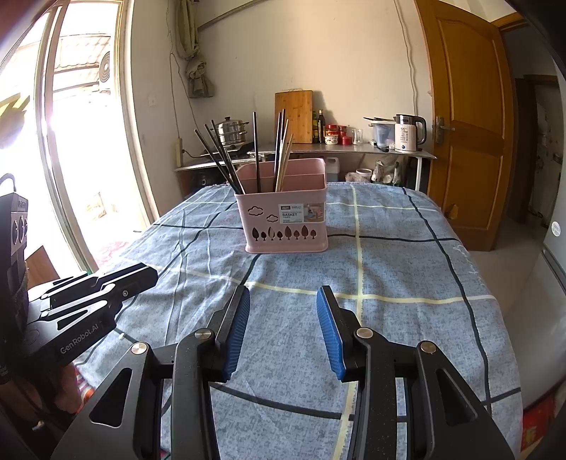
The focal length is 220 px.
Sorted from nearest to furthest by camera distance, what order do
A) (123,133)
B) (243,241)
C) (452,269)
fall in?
(452,269)
(243,241)
(123,133)

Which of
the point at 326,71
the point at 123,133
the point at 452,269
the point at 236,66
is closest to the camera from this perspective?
the point at 452,269

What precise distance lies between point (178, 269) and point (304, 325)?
0.795ft

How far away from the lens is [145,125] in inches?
46.09

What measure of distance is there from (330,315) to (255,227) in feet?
0.94

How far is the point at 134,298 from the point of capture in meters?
0.29

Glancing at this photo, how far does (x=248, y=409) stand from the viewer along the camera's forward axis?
15.6cm

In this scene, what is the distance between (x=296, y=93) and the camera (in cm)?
142.2

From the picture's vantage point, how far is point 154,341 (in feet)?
0.73

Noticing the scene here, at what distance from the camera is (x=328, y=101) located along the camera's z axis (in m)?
1.42

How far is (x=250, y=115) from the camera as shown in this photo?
1.64m

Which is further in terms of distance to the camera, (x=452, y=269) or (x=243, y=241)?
(x=243, y=241)

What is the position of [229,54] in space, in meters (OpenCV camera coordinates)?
(-0.454, -1.604, 1.366)

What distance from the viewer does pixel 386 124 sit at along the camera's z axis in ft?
3.89

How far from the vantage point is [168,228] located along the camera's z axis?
1.684 ft

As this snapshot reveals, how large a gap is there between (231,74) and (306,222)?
6.068 feet

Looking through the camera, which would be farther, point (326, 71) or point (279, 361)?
point (326, 71)

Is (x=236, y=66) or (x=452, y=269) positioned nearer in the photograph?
(x=452, y=269)

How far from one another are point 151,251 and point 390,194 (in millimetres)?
627

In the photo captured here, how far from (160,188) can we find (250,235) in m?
1.40

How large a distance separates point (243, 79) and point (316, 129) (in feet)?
2.58

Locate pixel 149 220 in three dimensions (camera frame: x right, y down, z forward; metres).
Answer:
(-1.016, -0.129, 1.461)

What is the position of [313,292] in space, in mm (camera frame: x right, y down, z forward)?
(43, 73, 285)
